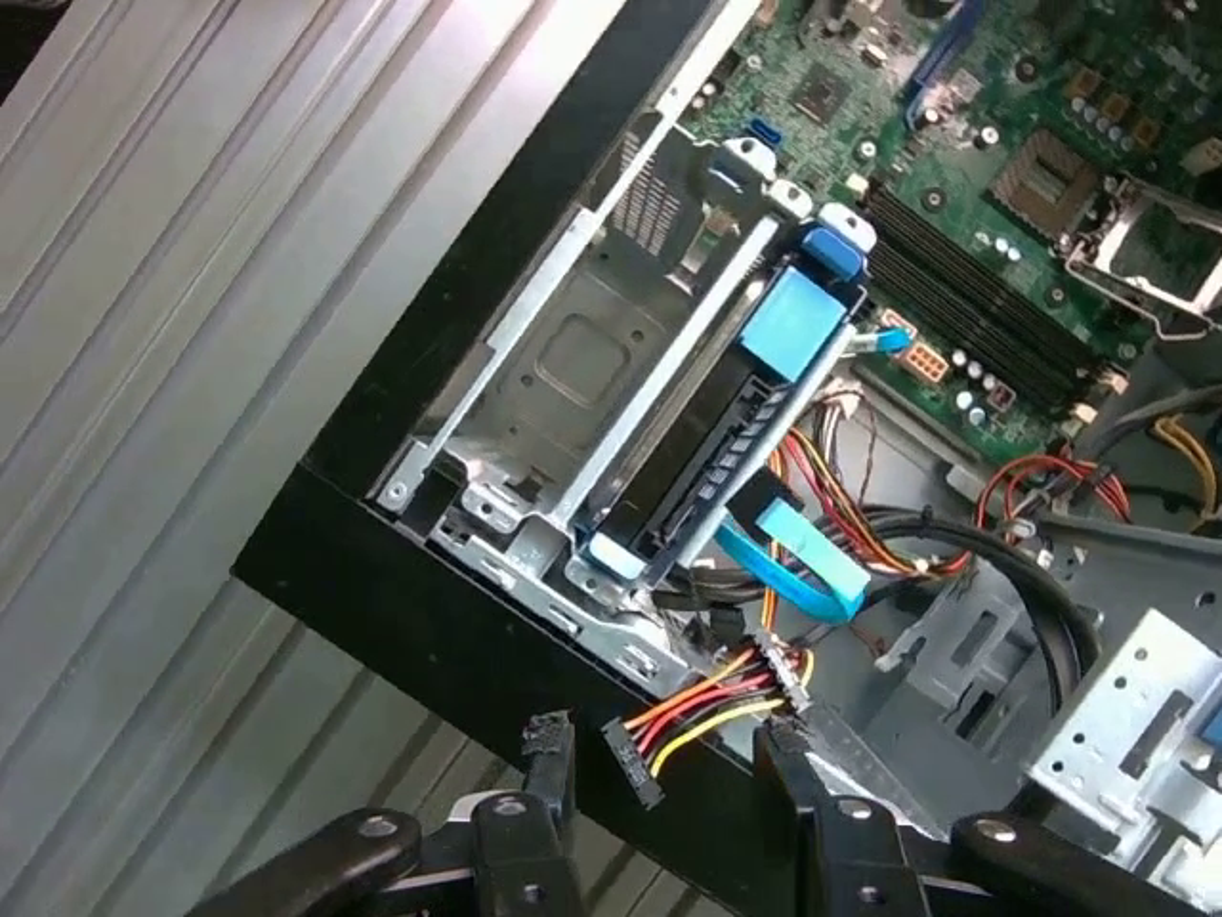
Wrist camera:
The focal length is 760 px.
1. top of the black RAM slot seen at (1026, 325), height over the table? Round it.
0.02m
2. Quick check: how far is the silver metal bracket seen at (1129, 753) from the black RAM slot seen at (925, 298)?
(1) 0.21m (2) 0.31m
(1) 0.21m
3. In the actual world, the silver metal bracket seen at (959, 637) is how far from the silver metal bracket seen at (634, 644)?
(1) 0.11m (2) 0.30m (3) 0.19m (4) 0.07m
(3) 0.19m
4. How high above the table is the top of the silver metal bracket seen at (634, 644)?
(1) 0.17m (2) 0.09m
(1) 0.17m
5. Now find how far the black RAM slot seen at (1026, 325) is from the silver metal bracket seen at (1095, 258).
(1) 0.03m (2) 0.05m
(2) 0.05m
